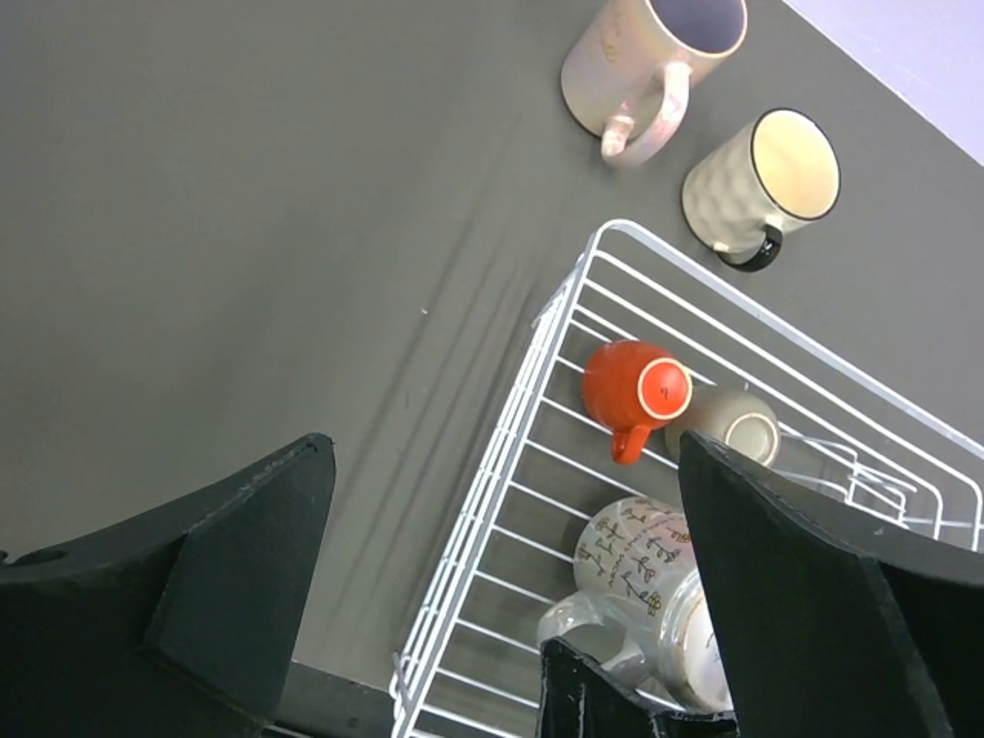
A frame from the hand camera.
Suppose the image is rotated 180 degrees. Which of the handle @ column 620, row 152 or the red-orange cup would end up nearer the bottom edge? The handle
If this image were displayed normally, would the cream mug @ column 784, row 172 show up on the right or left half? Right
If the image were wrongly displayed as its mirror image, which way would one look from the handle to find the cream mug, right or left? Left
